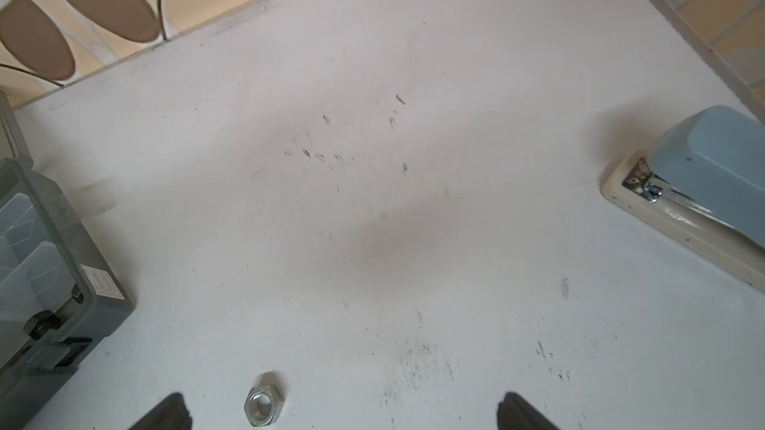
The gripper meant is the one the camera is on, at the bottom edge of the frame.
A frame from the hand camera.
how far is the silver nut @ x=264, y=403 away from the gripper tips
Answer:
6.5 in
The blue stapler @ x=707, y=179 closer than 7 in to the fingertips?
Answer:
No
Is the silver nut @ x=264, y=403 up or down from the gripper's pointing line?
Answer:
Down
